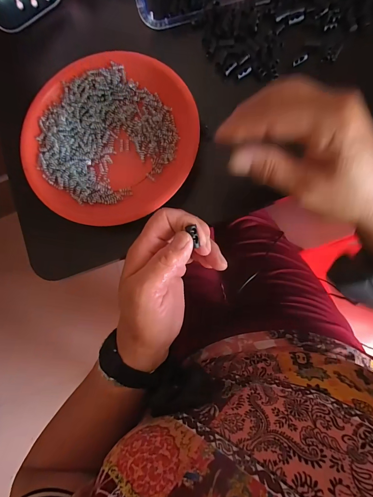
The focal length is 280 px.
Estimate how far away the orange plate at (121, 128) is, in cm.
31.2
